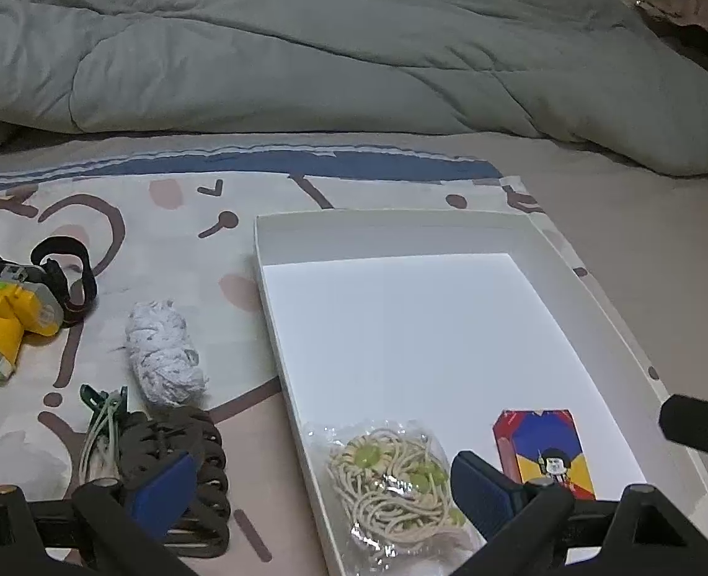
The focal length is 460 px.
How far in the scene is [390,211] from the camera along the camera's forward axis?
40.9cm

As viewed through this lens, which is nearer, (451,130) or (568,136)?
(451,130)

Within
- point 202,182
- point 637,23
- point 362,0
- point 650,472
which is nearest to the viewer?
point 650,472

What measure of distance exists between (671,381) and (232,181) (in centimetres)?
50.2

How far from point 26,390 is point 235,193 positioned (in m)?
0.26

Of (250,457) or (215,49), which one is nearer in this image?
(250,457)

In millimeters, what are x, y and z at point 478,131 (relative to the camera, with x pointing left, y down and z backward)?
(-208, -264, -729)

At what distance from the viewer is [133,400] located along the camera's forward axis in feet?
0.92

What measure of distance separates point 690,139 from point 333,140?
0.85 m

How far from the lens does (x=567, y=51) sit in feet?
2.48

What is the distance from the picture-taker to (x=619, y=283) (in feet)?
1.67

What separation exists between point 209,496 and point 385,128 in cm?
56.6

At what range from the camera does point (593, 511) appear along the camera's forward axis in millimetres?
84

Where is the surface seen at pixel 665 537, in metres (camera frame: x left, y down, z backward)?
(-0.065, 0.047, -0.068)

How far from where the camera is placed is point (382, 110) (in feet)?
2.09

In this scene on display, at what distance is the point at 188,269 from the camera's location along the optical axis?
37.5 cm

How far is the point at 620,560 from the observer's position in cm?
5.8

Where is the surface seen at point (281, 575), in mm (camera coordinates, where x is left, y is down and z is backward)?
(38, 157, -218)

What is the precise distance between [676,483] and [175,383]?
374 millimetres

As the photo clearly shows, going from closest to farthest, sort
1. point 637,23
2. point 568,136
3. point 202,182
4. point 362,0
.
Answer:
point 202,182
point 362,0
point 568,136
point 637,23

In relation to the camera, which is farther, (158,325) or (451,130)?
(451,130)

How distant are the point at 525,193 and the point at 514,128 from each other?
0.925 ft

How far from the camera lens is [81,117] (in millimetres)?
510
